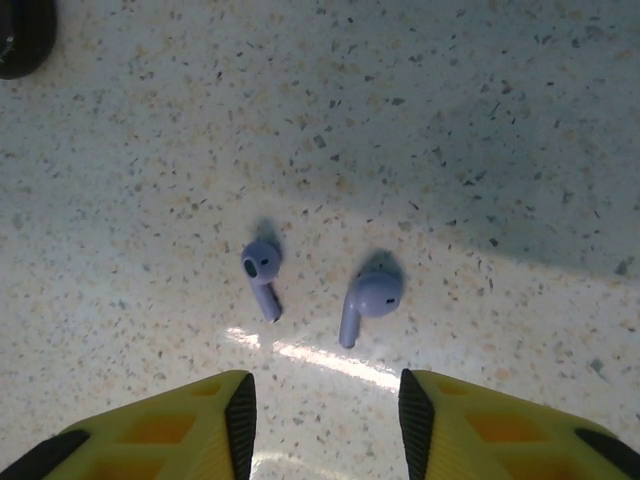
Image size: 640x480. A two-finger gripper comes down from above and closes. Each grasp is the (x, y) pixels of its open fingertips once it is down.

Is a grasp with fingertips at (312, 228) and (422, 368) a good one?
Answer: Yes

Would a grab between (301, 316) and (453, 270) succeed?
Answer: No

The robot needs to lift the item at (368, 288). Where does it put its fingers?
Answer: [[317, 234], [420, 361]]

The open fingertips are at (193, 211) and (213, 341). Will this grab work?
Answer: No

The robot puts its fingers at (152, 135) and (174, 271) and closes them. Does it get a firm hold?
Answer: No

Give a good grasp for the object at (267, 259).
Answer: [[233, 259], [306, 256]]

